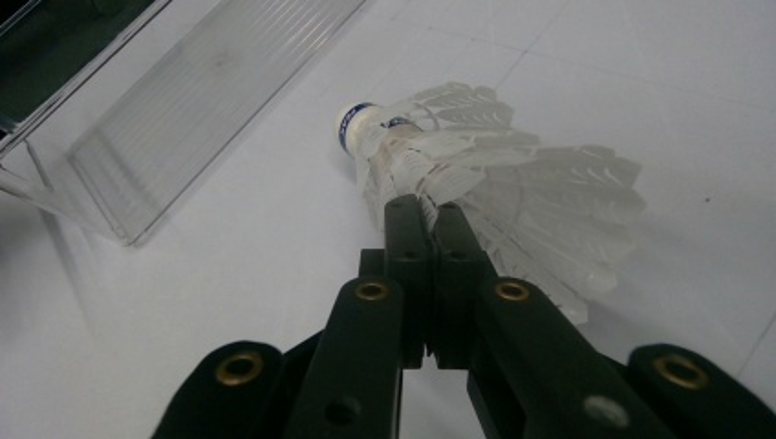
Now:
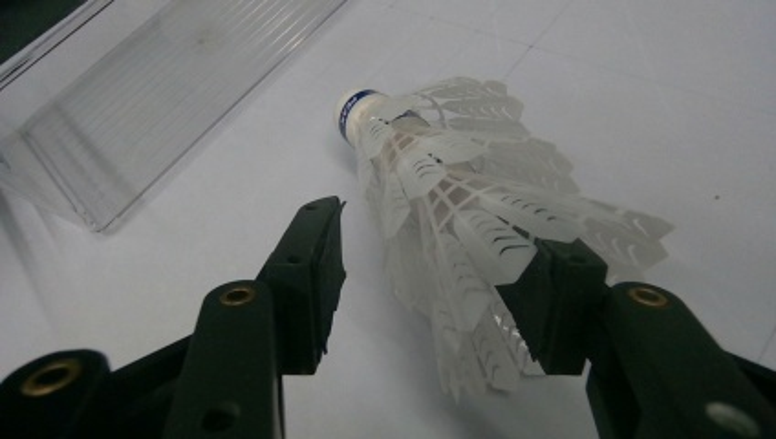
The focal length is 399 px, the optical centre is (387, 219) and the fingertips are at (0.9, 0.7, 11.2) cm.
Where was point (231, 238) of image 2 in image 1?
[243, 249]
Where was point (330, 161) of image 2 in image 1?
[332, 171]
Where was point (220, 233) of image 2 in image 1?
[233, 244]
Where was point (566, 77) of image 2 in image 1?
[559, 80]
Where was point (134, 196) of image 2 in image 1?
[160, 211]
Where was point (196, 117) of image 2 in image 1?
[214, 135]
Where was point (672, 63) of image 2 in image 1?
[668, 62]
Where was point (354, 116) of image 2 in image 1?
[353, 126]
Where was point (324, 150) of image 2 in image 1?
[327, 161]
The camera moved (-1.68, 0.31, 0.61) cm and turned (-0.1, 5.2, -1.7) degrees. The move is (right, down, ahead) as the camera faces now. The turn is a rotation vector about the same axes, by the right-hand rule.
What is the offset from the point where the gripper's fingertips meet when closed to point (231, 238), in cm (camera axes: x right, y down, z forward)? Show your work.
Match in image 1: (243, 249)
Lens distortion: small
Without the rotation = (243, 249) rotated by (0.1, -5.2, 1.7) degrees = (200, 244)
Parallax in x = 200 - 231 = -31 px
Pixels from centre = 200 - 387 = -187 px
Depth = (focal length * move right - pixels from centre * move ahead) / parallax = (399 * (-1.68) - (-187) * 0.61) / (-31) = (-670.32 - (-114.07)) / (-31) = -556.25 / (-31) = 17.9 cm
Right of the camera = (x - centre x) * depth / focal length = (231 - 387) * 17.9 / 399 = -7.0 cm
Down from the camera = (y - centre y) * depth / focal length = (238 - 219) * 17.9 / 399 = 0.9 cm
Offset = (right, down, depth) - fingertips = (-7.0, 0.9, 17.9) - (0.9, 0.7, 11.2) = (-7.9, 0.2, 6.7) cm
Would the fingertips close on that exact spot? no
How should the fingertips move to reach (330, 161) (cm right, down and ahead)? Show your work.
Match in image 1: (332, 171)
Lens distortion: small
Without the rotation = (332, 171) rotated by (0.1, -5.2, 1.7) degrees = (296, 167)
Parallax in x = 296 - 330 = -34 px
Pixels from centre = 296 - 387 = -91 px
Depth = (focal length * move right - pixels from centre * move ahead) / parallax = (399 * (-1.68) - (-91) * 0.61) / (-34) = (-670.32 - (-55.51)) / (-34) = -614.81 / (-34) = 18.1 cm
Right of the camera = (x - centre x) * depth / focal length = (330 - 387) * 18.1 / 399 = -2.6 cm
Down from the camera = (y - centre y) * depth / focal length = (161 - 219) * 18.1 / 399 = -2.6 cm
Offset = (right, down, depth) - fingertips = (-2.6, -2.6, 18.1) - (0.9, 0.7, 11.2) = (-3.5, -3.3, 6.9) cm
Would the fingertips close on that exact spot? no
